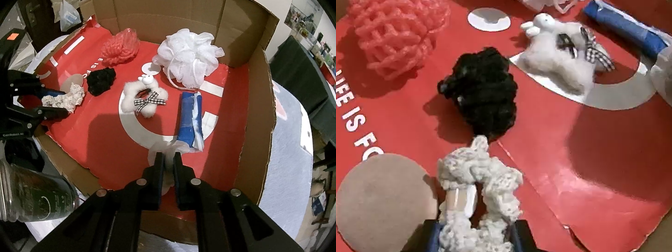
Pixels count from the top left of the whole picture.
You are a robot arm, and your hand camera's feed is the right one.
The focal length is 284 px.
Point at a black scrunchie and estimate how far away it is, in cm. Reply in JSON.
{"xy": [480, 93], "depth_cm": 12.9}
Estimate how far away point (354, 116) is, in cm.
16.0
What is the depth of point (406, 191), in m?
0.13
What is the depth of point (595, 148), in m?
0.15
